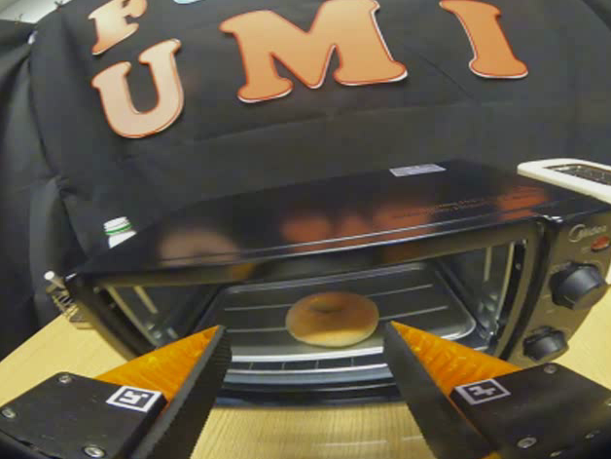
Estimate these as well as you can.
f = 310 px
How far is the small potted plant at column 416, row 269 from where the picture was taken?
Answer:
Not in the image.
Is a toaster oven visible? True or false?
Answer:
True.
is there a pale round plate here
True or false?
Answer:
False.
